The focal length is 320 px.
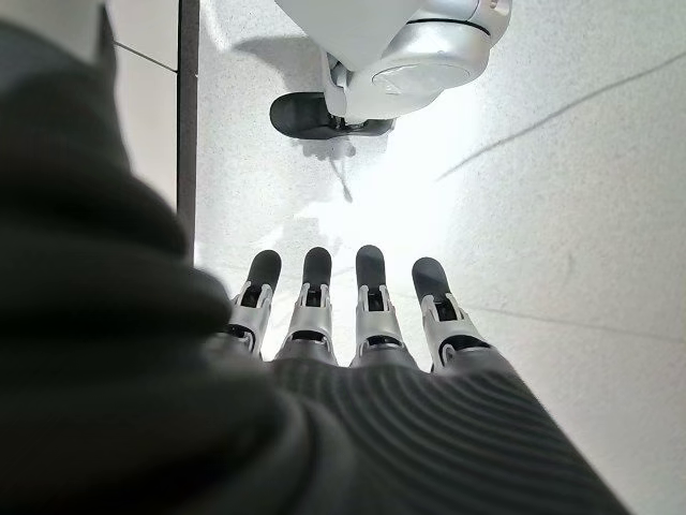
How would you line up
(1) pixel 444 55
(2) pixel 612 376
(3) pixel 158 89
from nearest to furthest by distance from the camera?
(1) pixel 444 55 < (3) pixel 158 89 < (2) pixel 612 376

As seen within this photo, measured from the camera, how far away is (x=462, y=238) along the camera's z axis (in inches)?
20.19

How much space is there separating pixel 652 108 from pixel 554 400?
469 millimetres

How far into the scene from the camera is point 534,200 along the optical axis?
0.478 metres

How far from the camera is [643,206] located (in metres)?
0.451

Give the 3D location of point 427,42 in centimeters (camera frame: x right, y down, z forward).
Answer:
(6.5, -12.5, 18.1)

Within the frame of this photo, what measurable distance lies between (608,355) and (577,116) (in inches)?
15.03

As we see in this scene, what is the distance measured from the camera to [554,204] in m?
0.474

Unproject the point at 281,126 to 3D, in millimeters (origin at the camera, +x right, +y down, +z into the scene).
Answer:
(-50, -205, 484)

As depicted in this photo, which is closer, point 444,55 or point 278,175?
point 444,55

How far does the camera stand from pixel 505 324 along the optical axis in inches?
20.95

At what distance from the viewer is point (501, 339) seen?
1.768 feet

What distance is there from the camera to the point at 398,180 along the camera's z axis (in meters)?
0.506

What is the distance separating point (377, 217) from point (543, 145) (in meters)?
0.256

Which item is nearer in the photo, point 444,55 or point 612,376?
point 444,55

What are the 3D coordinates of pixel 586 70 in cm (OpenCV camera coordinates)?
(37.1, -25.9, 42.2)

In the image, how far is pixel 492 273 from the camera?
1.696ft

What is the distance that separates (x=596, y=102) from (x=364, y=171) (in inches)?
12.88

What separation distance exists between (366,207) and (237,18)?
0.343 metres

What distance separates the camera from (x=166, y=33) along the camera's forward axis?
385mm

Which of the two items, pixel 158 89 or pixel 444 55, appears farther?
pixel 158 89

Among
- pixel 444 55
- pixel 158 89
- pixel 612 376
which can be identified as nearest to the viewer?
pixel 444 55

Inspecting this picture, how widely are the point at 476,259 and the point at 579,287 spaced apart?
161mm
